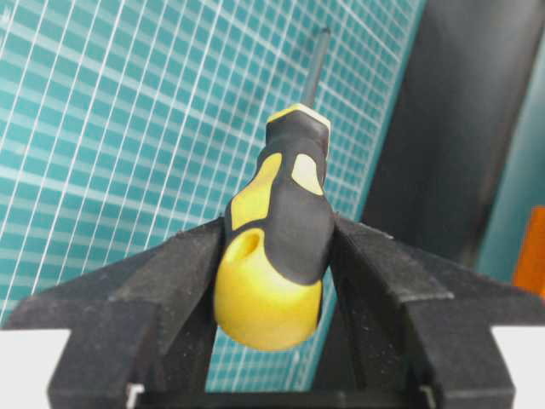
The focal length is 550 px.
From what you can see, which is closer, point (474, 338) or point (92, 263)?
point (474, 338)

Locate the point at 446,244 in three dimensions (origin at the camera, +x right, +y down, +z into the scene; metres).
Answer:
(0.170, 0.030, 0.529)

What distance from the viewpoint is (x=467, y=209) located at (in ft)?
1.802

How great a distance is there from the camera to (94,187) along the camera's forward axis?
231 mm

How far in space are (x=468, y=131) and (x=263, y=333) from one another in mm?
450

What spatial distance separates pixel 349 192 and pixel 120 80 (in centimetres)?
20.0

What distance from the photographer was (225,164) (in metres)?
0.286

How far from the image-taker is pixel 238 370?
0.334m

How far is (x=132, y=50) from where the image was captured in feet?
0.754

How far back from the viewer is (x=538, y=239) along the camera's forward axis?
310 mm

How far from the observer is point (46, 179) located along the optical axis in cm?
21.4

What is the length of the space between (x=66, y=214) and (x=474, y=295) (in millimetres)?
181

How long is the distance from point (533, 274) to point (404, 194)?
157mm

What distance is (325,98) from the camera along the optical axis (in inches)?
13.35

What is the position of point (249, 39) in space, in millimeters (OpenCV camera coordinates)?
(-10, -87, 279)

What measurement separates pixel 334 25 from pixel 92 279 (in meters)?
0.274

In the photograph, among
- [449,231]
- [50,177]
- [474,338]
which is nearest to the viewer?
[474,338]

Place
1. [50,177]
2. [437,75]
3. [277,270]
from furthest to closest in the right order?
1. [437,75]
2. [50,177]
3. [277,270]

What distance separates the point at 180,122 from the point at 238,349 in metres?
0.145

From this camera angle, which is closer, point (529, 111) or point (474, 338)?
point (474, 338)

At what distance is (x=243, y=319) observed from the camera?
118mm

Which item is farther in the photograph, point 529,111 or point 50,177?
point 529,111

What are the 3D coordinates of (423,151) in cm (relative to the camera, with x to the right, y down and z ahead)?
(12.8, -5.1, 45.8)
